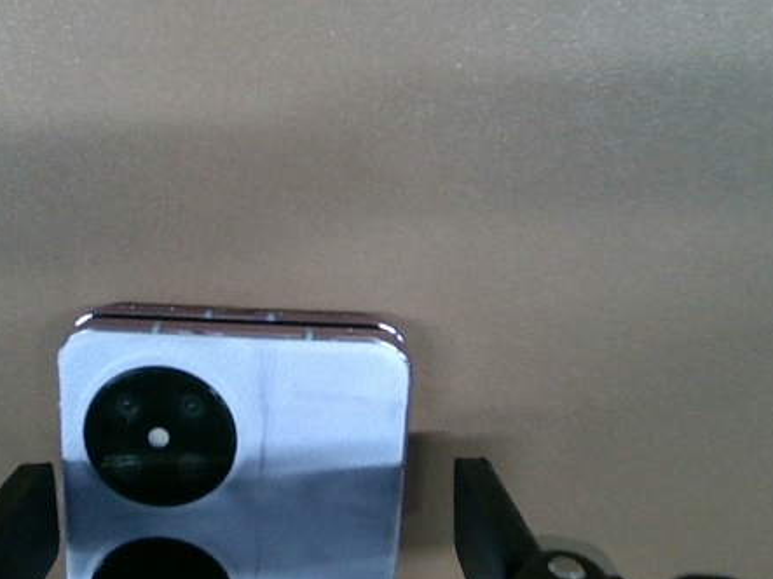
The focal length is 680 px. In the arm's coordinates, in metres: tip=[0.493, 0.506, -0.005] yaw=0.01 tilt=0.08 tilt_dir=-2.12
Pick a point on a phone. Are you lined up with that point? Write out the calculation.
Phone: pixel (232, 440)
Going straight down, the gripper lands at: (256, 471)
Gap right in the image: about -0.002 m
Gap up in the image: about 0.021 m
Image right, in the arm's axes = (cos(yaw), sin(yaw)) = (cos(0.01), sin(0.01)) = (1.000, 0.010)
Image up, in the arm's axes = (-sin(yaw), cos(yaw)) = (-0.010, 1.000)
Move = gap right * image right + gap up * image up = -0.002 * (1.000, 0.010) + 0.021 * (-0.010, 1.000) = (-0.002, 0.021) m
Goal = tip + move = (0.493, 0.506) + (-0.002, 0.021) = (0.491, 0.527) m
Distance to move = sqrt((-0.002)^2 + 0.021^2) = 0.021 m
Lined up (within 0.02 m)? 0.021 >= 0.02, so no
